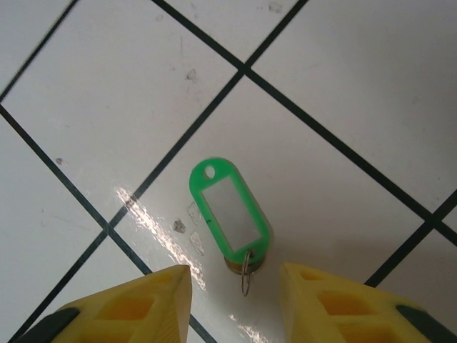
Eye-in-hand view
Suppose I rotate this shot 90° counterclockwise to make it portrait. Will the green tag at <233, 217> sit higher or lower in the frame than the white tile at <368, 67>?
Lower.
Reading the image line by line, starting at the top like a page of text, which of the green tag at <233, 217> or the white tile at <368, 67> comes later?
The green tag.
Want the white tile at <368, 67> farther from the image centre? Push it from which side, right or left?
Left.
